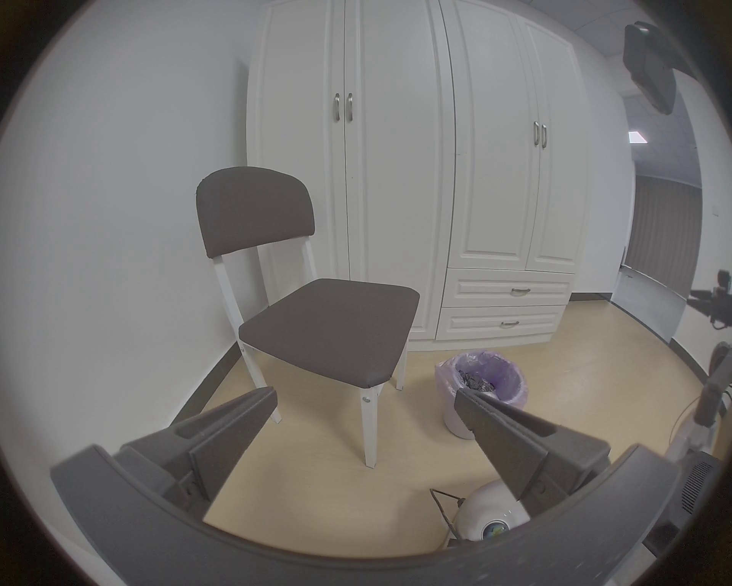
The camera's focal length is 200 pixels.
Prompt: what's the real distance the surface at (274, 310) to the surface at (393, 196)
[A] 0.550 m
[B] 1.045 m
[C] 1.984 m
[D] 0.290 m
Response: A

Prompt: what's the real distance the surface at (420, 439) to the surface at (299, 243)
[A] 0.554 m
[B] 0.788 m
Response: B

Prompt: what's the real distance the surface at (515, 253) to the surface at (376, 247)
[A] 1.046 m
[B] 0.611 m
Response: B

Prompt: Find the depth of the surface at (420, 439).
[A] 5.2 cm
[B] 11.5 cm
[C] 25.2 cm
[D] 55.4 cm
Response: D

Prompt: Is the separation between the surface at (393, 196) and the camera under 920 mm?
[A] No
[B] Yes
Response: B

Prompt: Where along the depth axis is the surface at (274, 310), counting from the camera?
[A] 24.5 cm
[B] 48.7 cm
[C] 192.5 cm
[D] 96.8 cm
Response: B

